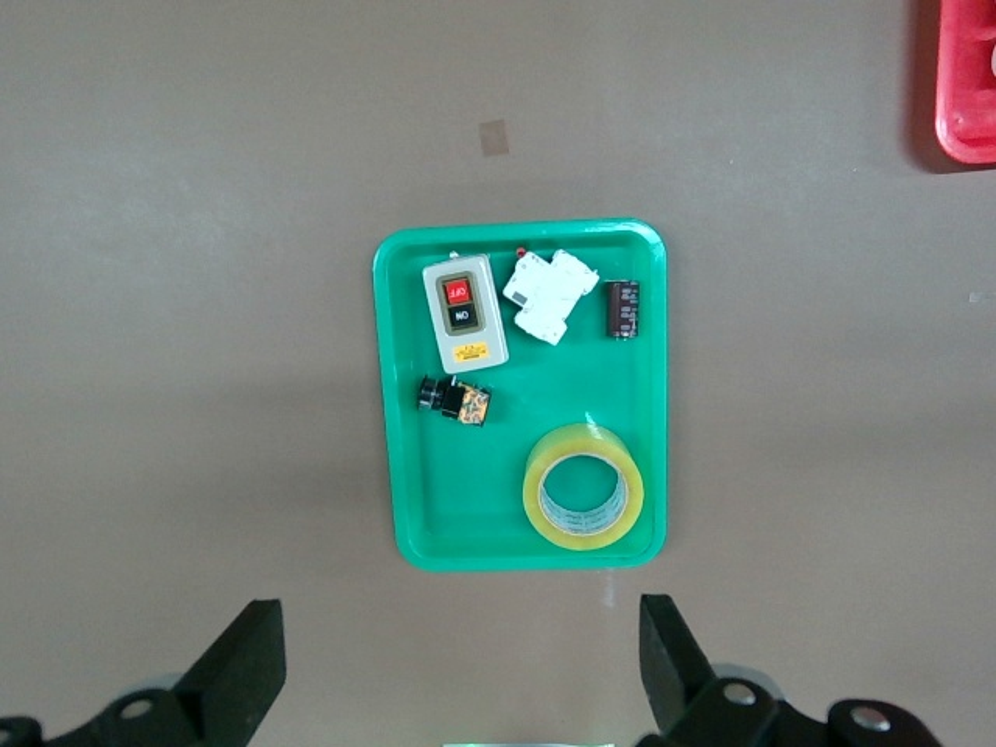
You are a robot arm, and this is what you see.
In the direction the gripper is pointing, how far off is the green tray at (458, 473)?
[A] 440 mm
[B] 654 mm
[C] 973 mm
[A]

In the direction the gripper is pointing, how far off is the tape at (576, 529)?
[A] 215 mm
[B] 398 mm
[B]

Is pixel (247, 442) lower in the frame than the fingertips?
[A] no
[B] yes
[A]

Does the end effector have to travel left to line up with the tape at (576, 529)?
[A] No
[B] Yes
[A]

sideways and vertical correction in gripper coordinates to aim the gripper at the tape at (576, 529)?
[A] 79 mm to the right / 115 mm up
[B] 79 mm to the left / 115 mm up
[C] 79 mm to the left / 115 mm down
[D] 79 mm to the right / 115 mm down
[D]

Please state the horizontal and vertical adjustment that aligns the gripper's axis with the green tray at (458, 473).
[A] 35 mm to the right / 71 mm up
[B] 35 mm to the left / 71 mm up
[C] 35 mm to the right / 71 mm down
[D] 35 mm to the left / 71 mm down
[D]

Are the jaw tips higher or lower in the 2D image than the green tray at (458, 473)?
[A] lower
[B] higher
[A]

